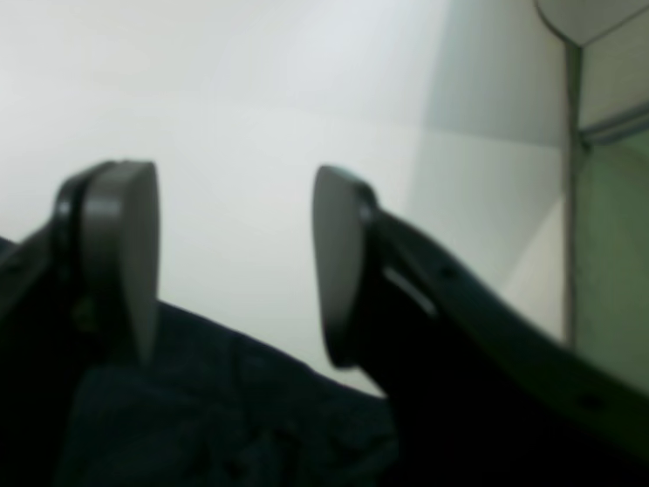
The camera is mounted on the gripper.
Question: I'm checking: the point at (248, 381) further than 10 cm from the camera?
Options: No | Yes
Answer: Yes

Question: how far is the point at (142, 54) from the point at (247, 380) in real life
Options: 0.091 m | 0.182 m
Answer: 0.182 m

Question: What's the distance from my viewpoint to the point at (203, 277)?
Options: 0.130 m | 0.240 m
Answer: 0.240 m

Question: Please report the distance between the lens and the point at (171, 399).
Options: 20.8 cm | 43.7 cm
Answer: 20.8 cm

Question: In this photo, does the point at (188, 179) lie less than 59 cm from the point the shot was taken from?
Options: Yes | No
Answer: Yes

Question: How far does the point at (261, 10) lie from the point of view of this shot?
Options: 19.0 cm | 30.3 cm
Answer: 30.3 cm

